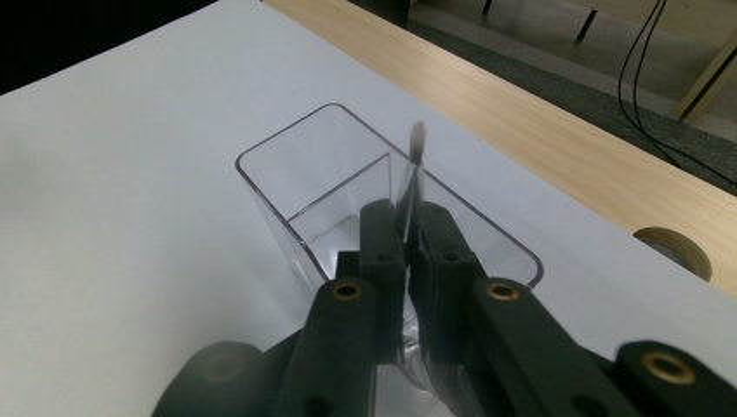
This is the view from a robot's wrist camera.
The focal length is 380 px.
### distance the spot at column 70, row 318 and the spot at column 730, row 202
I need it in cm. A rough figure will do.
~47 cm.

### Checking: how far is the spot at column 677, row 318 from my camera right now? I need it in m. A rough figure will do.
~0.21 m.

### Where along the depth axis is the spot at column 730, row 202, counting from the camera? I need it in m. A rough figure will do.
~0.28 m.

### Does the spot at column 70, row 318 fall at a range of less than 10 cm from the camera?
No.

